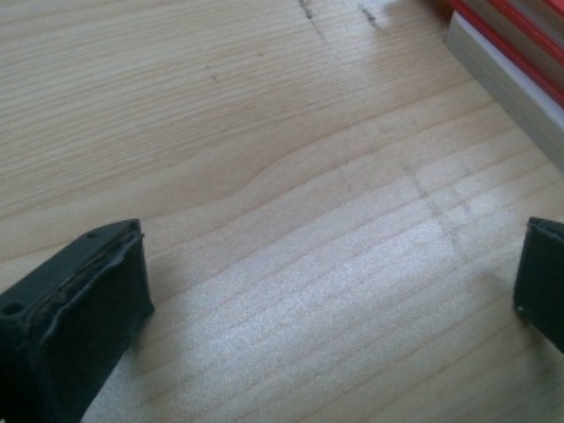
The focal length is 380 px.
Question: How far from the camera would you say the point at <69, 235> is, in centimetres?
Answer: approximately 10.7 cm

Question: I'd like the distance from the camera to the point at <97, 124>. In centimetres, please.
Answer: approximately 12.4 cm

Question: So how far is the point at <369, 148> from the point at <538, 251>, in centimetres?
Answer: approximately 5.5 cm

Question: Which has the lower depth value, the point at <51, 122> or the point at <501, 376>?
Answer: the point at <501, 376>

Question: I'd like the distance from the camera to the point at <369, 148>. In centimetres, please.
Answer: approximately 11.7 cm

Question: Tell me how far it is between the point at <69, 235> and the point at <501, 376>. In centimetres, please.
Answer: approximately 11.7 cm

